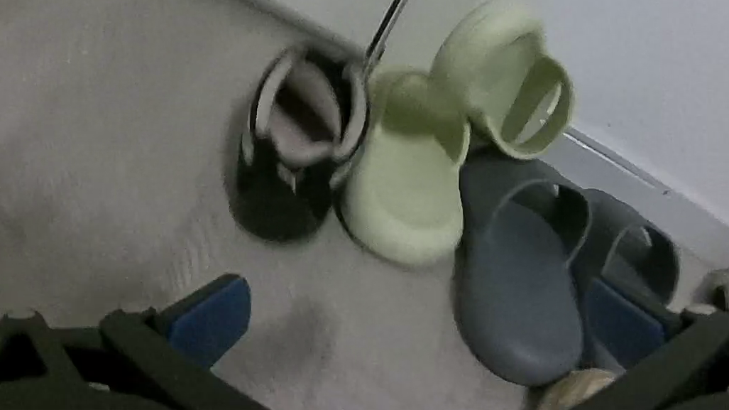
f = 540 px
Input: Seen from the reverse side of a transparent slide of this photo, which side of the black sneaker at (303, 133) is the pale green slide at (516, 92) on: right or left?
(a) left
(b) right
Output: (a)
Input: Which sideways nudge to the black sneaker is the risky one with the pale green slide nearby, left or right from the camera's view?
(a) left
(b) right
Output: (b)
